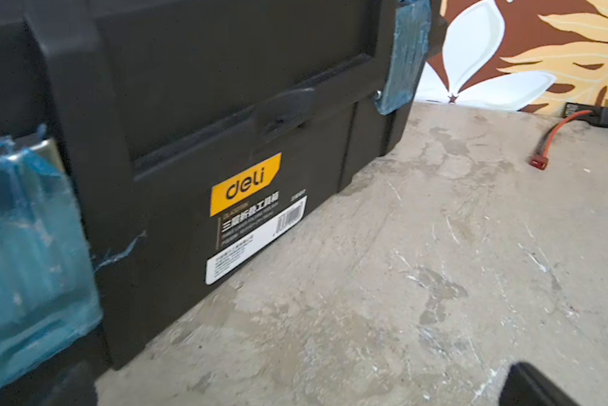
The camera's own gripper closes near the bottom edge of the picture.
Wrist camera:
Which way and how far, horizontally and vertically, to line the fingers up with the black toolbox at (98, 75) (m)? No need to be exact.
left 0.06 m / up 0.05 m
